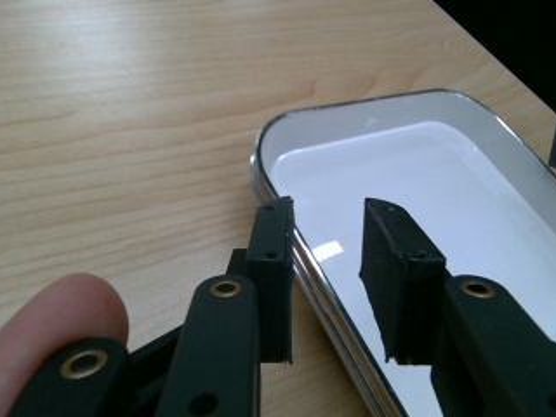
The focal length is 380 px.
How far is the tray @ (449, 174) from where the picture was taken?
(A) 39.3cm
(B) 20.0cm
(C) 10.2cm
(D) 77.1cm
B
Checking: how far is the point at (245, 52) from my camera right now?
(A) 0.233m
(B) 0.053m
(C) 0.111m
A
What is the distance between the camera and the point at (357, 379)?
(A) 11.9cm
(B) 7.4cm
A
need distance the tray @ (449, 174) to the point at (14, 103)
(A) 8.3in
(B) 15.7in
A
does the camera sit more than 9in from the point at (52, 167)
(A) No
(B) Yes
A
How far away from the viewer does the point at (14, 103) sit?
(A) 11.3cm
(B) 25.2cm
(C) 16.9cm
C
